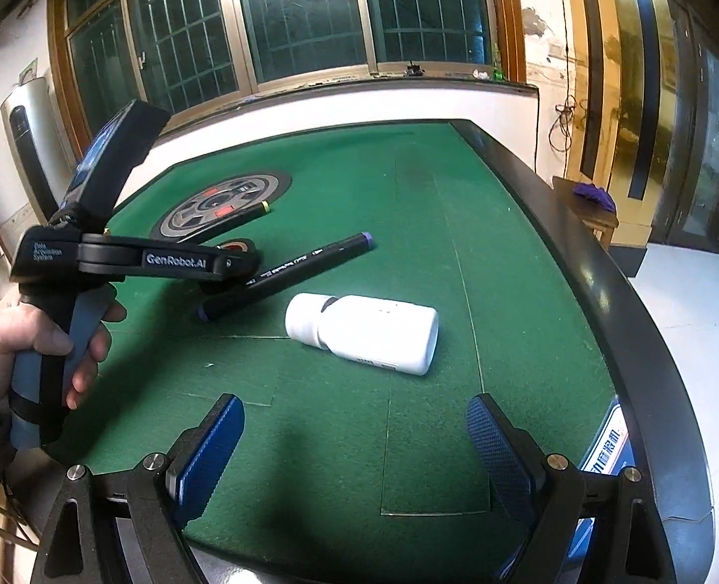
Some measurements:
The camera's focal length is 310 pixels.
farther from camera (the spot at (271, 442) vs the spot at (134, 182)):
the spot at (134, 182)
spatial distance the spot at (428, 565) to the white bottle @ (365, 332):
104mm
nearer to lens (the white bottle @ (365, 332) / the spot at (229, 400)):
the spot at (229, 400)
